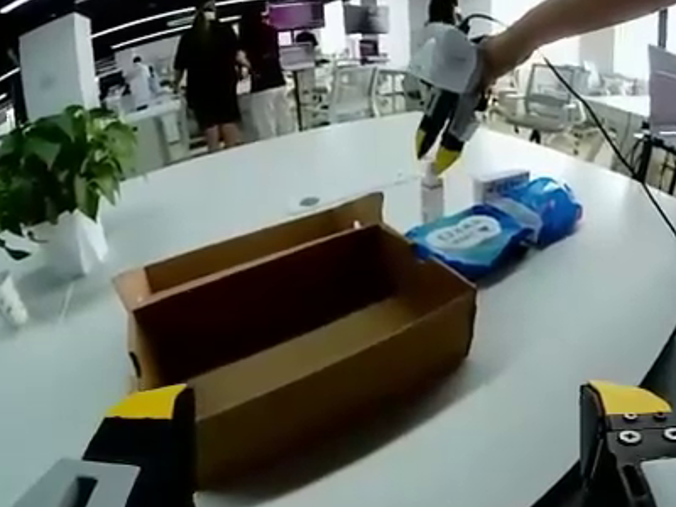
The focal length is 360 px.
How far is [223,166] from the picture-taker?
974 mm

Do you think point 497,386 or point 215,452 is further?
point 497,386

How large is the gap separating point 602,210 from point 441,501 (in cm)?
59.7

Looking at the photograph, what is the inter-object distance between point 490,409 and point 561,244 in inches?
12.69

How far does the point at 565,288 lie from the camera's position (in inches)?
15.31

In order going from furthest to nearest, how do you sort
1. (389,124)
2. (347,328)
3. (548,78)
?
(548,78) → (389,124) → (347,328)

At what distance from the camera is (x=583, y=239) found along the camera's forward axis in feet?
1.540

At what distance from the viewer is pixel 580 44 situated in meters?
3.544

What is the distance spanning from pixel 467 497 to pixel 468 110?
413 mm

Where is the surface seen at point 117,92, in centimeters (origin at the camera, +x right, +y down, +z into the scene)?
(-353.1, -237.5, 435.8)

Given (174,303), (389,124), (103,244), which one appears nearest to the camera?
(174,303)

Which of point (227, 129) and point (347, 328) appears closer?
point (347, 328)

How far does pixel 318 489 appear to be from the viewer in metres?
0.240

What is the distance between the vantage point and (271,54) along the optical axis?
2.546 meters

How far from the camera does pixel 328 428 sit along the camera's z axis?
274 millimetres

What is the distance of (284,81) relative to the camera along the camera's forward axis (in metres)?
2.748

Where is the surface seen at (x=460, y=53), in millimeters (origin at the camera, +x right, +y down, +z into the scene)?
(130, -222, 334)

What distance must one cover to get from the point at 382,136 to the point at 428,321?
35.08 inches

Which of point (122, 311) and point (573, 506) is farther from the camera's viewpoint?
point (122, 311)

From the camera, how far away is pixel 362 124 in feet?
4.023

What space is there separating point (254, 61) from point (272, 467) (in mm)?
2912

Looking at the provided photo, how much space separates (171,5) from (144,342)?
7.028 meters

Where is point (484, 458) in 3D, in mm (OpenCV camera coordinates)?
(112, 170, 238)
